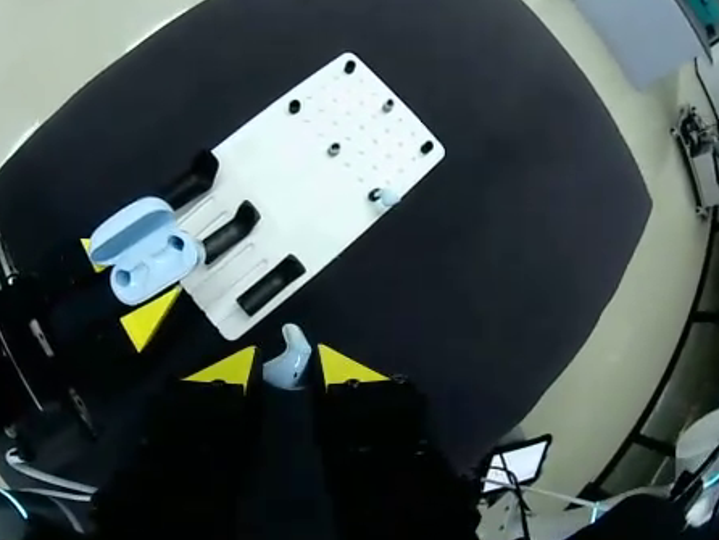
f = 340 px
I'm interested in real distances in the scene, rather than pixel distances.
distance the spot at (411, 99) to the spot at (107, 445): 0.529 metres
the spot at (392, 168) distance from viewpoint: 0.337 metres
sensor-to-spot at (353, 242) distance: 0.331 metres
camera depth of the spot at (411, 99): 0.348 metres
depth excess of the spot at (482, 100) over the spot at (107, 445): 0.100 metres
